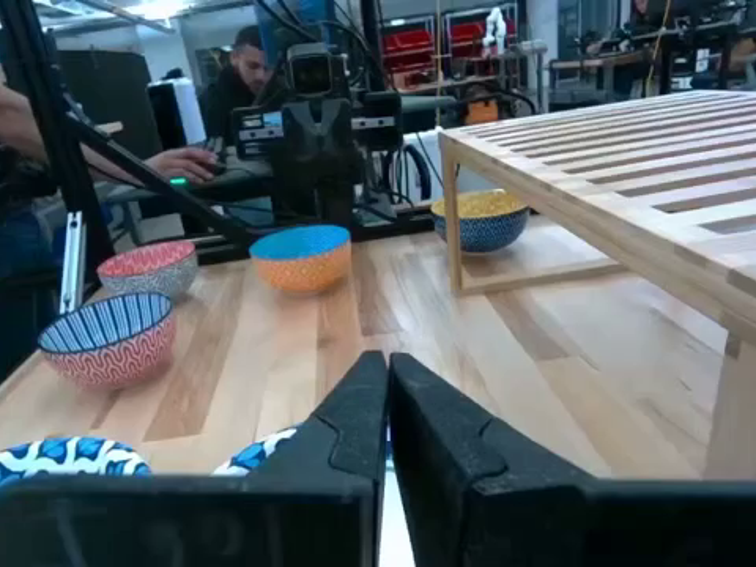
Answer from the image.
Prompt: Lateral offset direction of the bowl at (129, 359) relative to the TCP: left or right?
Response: left

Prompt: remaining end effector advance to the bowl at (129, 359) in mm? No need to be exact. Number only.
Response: 299

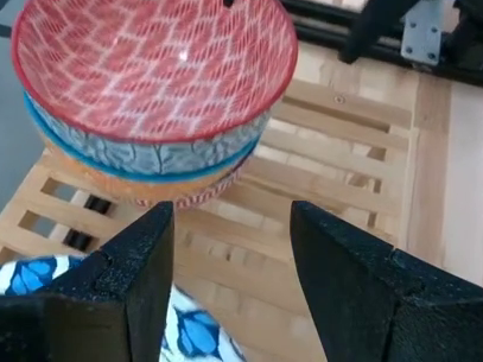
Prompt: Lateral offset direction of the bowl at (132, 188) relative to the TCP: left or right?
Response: left

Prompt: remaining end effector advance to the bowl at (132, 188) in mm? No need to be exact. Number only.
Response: 71

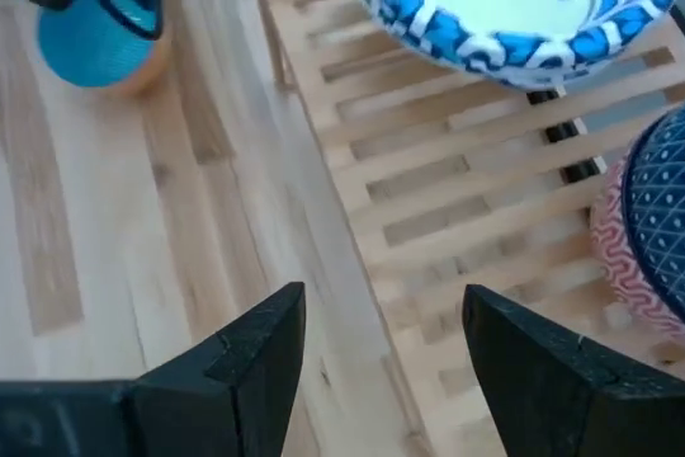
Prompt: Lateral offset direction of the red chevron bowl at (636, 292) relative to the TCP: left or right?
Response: right

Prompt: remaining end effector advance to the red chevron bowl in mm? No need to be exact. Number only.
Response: 63

